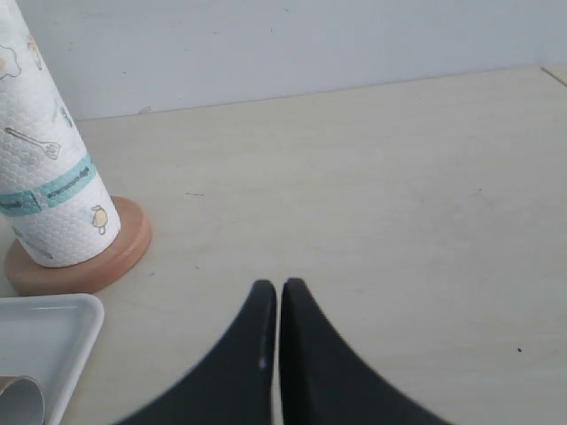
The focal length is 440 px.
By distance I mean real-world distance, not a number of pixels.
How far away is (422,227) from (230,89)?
37.6 centimetres

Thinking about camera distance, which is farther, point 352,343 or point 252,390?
point 352,343

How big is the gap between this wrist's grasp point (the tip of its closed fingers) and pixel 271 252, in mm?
268

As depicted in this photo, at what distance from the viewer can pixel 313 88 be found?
0.648 metres

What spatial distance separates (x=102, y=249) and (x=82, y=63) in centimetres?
35.5

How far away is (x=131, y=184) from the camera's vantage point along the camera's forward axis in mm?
512

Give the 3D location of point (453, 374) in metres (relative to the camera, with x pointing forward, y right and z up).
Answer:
(0.275, 0.107, -0.113)

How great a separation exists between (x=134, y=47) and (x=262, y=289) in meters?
0.585

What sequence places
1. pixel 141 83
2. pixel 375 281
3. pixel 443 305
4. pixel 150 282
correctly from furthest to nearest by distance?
1. pixel 141 83
2. pixel 150 282
3. pixel 375 281
4. pixel 443 305

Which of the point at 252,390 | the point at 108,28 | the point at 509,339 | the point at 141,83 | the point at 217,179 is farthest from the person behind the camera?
the point at 141,83

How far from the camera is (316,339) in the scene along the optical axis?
0.279 feet

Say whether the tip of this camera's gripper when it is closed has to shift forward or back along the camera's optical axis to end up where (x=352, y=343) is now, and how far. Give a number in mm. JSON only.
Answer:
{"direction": "forward", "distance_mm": 183}

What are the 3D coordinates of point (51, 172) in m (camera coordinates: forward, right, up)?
(0.326, -0.171, 0.016)

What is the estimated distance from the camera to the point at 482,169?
447 millimetres

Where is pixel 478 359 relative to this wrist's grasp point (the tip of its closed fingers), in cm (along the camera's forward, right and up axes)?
(16.1, 12.6, -7.4)

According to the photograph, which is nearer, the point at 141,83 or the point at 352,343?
the point at 352,343

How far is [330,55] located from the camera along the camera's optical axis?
619 mm

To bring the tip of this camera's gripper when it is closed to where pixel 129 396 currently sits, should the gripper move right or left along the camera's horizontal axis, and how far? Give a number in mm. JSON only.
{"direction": "left", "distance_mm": 101}

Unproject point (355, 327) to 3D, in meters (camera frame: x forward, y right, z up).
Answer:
(0.313, 0.052, -0.095)

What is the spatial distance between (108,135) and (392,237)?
44.0 cm

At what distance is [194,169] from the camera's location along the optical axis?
0.522 metres

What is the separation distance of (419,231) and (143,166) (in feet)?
1.113

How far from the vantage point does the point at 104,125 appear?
26.08 inches

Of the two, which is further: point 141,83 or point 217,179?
point 141,83

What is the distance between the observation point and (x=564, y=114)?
51.3 cm

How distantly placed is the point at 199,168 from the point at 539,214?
1.160 feet

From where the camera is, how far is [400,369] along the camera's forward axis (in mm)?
283
